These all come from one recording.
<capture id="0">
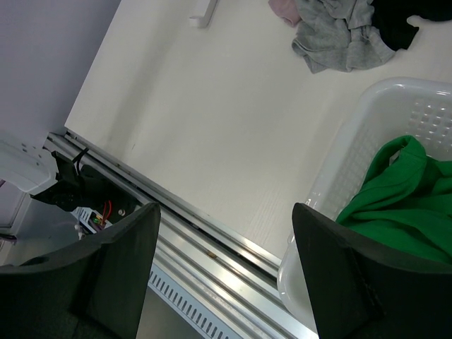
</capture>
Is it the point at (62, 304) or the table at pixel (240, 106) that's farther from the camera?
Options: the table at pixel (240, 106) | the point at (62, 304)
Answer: the table at pixel (240, 106)
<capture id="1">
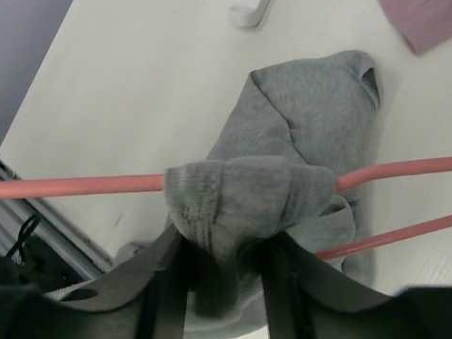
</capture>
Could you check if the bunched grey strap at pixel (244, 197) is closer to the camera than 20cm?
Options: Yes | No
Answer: Yes
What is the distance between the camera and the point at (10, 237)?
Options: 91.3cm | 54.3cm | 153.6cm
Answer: 54.3cm
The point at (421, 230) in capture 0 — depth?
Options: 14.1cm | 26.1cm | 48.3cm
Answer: 26.1cm
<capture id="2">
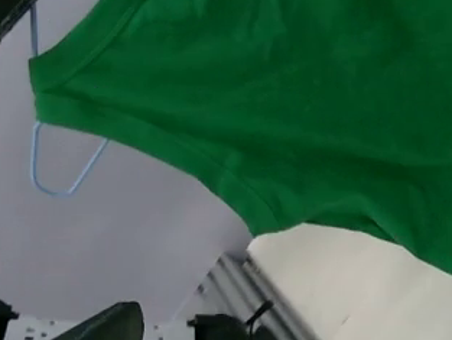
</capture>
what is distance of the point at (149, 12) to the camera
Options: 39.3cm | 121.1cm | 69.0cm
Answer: 39.3cm
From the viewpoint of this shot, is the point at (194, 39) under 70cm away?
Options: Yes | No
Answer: Yes
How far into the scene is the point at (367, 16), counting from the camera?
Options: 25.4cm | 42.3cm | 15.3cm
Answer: 42.3cm
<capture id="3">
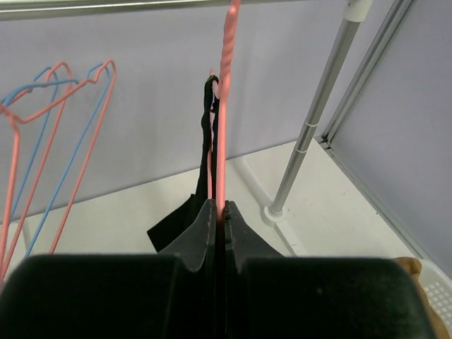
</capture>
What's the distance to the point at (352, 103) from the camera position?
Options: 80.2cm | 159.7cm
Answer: 80.2cm
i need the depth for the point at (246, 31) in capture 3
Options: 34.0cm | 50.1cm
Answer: 50.1cm
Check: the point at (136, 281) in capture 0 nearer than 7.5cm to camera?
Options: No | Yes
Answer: No
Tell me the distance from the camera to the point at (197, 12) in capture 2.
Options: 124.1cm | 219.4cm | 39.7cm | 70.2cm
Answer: 39.7cm
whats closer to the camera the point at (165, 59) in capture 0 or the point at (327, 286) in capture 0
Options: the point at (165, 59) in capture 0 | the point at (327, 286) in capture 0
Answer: the point at (327, 286) in capture 0
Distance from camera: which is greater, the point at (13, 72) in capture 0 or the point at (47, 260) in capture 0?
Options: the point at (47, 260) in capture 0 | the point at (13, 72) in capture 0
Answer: the point at (13, 72) in capture 0
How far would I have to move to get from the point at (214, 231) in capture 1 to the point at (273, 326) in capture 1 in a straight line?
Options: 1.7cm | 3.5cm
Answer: 3.5cm
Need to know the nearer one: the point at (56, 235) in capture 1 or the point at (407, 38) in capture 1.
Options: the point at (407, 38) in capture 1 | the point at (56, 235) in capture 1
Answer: the point at (407, 38) in capture 1
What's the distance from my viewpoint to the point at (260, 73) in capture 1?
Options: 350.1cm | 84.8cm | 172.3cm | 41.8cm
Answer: 41.8cm
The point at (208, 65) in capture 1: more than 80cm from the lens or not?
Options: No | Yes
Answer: No
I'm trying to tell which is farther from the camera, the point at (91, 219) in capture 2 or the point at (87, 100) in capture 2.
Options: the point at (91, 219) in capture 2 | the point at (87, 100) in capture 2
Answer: the point at (91, 219) in capture 2
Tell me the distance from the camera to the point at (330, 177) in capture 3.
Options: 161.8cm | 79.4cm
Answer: 79.4cm
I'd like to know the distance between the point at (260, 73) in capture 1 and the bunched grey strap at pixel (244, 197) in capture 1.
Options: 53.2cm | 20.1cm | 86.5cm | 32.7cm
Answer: 32.7cm
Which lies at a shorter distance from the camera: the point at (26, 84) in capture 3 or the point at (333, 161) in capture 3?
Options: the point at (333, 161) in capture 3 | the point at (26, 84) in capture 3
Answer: the point at (26, 84) in capture 3
